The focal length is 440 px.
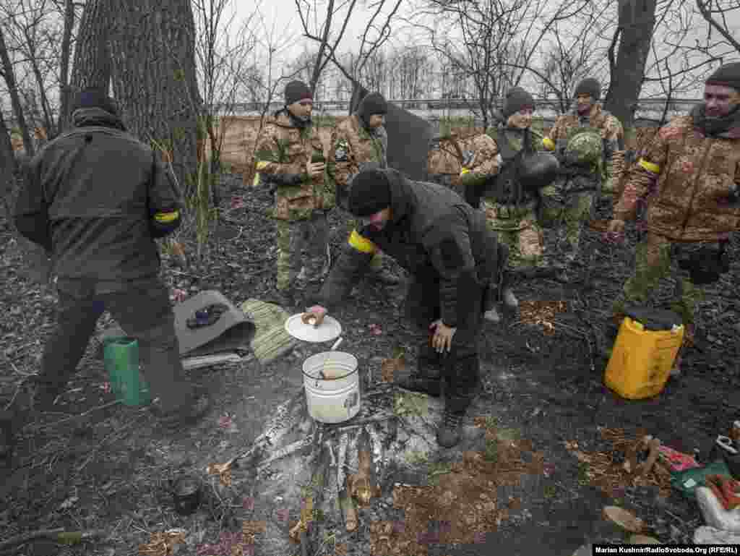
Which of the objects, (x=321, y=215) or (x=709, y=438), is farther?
(x=321, y=215)

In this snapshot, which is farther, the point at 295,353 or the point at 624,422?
the point at 295,353

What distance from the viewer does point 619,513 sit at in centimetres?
265

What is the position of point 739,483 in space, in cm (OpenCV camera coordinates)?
(213, 118, 255)

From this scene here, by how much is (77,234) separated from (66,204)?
193 millimetres

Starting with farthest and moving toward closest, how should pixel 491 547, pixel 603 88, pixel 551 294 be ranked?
1. pixel 603 88
2. pixel 551 294
3. pixel 491 547

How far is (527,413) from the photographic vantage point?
3.62 m

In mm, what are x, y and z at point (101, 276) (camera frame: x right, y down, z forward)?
(-1737, -9, 2871)

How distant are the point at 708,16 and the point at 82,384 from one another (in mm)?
7307

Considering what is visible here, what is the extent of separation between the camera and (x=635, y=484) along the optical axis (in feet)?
9.54

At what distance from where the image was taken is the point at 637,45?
7.06 meters

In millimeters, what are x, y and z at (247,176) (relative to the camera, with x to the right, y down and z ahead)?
(-2444, -2018, 8852)

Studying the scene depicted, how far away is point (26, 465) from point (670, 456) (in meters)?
4.38

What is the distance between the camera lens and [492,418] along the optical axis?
356 cm

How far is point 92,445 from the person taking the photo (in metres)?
3.25

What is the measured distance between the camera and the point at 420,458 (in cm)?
317

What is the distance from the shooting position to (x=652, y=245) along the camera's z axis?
3.77 meters

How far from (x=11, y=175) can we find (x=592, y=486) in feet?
26.3

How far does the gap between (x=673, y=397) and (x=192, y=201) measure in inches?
218

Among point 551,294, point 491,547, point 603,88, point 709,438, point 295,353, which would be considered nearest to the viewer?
point 491,547

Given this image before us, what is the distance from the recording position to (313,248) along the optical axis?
530 cm

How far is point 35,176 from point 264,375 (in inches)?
90.4
